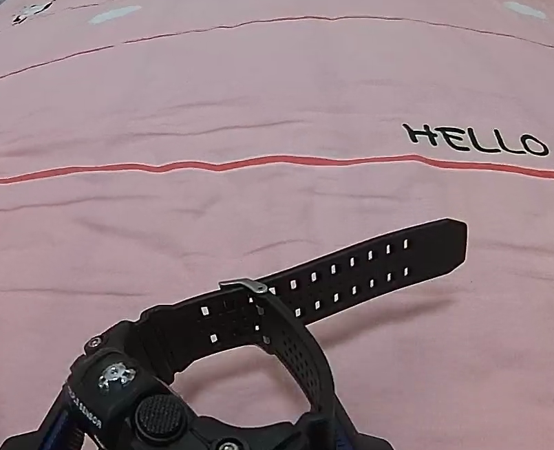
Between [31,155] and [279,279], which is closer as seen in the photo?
[279,279]

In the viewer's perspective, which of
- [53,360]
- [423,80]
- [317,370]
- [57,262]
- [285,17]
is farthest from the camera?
[285,17]

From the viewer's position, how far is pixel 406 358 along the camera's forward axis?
14.7cm

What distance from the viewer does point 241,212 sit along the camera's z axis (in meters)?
0.209

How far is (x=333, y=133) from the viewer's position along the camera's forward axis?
251 mm

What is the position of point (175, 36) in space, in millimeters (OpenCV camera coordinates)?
(-96, -200, 403)

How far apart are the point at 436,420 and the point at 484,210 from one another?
0.116m

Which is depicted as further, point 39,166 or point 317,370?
point 39,166

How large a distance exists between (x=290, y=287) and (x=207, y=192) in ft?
0.361

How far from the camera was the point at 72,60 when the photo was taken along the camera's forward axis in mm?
405

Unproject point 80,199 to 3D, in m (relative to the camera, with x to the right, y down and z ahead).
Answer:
(-0.112, -0.017, 0.227)

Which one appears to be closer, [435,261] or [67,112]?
[435,261]

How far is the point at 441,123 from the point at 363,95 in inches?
2.29

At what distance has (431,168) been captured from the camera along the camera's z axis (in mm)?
225

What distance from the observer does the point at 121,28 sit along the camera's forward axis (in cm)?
45.6

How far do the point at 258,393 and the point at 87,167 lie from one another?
0.185 meters

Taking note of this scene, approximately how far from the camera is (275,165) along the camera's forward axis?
0.234 meters

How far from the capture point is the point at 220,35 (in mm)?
388

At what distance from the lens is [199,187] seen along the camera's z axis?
0.743 feet

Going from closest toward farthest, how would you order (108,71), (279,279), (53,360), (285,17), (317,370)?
(317,370)
(279,279)
(53,360)
(108,71)
(285,17)

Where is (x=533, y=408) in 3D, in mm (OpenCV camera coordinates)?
(101, 62, 128)

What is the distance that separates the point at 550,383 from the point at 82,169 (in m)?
0.276

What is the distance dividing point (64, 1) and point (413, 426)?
0.848 meters
